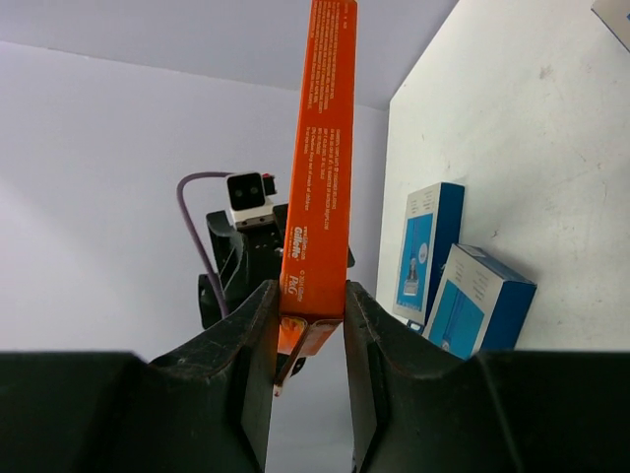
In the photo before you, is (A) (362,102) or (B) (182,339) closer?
(B) (182,339)

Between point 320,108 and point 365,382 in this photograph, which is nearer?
point 365,382

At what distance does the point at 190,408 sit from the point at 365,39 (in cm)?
81.4

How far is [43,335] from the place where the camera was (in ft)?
2.37

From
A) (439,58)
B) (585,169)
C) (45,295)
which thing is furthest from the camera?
(45,295)

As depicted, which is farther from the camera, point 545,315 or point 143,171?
point 143,171

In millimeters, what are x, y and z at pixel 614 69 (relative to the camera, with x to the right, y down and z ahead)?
(240, -132, 305)

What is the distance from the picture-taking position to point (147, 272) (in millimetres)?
780

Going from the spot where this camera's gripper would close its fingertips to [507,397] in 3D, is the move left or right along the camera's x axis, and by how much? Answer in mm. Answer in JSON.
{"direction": "right", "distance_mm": 19}

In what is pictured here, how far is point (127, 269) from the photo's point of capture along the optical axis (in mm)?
775

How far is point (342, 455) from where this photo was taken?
774 millimetres

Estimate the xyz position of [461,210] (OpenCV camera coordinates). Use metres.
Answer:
(0.194, -0.033, 0.508)

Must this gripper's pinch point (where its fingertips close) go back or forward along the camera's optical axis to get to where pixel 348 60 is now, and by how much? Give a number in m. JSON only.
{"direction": "forward", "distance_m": 0.036}

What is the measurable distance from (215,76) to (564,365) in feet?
3.17

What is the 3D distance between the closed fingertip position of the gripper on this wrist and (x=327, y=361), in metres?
0.70

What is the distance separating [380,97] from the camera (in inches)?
36.19

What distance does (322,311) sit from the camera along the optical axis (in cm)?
13.5

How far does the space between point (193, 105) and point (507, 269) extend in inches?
29.46

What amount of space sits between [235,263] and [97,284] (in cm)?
53.1

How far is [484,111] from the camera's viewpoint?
488mm

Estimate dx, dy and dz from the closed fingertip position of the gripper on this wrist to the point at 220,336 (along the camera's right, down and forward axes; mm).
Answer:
(-18, 5, -59)

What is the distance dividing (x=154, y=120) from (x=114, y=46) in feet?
0.55

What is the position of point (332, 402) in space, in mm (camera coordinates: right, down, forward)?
(39, 343, 792)

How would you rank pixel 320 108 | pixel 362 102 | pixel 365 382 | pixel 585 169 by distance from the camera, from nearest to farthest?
pixel 365 382 < pixel 320 108 < pixel 585 169 < pixel 362 102

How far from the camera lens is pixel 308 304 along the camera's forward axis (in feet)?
0.44

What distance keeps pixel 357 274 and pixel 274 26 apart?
53.1cm

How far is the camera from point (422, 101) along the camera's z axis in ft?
2.32
